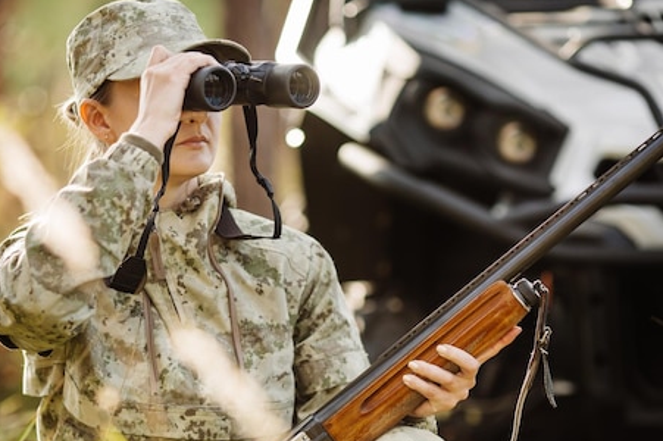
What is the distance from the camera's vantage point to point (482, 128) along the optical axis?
8467 mm

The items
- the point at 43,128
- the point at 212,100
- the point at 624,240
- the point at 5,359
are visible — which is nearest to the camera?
the point at 212,100

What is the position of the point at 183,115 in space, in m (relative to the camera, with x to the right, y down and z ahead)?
(-0.32, -0.23, 5.48)

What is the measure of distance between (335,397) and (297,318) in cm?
48

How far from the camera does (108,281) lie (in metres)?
5.44

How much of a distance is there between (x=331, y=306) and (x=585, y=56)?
342 centimetres

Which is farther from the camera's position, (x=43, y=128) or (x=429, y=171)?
(x=43, y=128)

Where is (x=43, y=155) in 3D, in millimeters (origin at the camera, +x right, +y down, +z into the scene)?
(-2498, -567, 21827)

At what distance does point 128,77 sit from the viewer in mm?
5532

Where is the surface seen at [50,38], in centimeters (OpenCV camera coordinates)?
(-465, -301, 4174)

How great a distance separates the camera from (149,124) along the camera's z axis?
16.9ft

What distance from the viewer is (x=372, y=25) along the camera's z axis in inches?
377

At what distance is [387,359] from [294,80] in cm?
65

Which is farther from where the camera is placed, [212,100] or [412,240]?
[412,240]

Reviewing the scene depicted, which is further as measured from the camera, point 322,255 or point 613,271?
point 613,271

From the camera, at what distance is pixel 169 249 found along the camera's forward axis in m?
5.59

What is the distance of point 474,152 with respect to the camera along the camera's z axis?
862 centimetres

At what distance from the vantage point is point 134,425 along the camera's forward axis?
541cm

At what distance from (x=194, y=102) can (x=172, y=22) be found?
2.06 feet

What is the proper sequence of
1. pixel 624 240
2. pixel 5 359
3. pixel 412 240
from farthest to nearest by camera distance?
pixel 5 359
pixel 412 240
pixel 624 240

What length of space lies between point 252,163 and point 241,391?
0.53 meters

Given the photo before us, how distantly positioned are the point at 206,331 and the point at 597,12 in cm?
469

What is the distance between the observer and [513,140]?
8.41 metres
